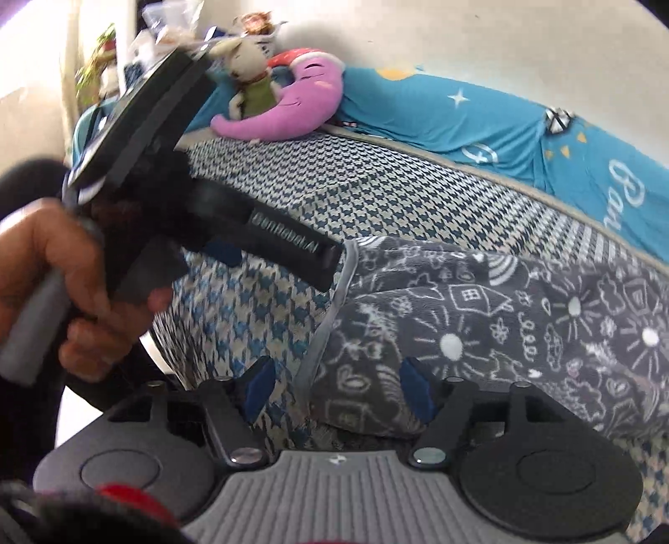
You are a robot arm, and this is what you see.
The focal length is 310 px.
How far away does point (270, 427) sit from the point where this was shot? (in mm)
Somewhere near 179 millimeters.
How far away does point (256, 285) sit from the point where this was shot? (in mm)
Somewhere near 273 millimeters.
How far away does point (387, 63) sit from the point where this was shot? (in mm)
Somewhere near 649 millimeters.
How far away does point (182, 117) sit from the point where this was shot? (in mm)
Somewhere near 114 millimeters.
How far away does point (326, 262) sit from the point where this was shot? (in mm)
Somewhere near 156 millimeters.
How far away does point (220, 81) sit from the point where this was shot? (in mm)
Somewhere near 606 millimeters.
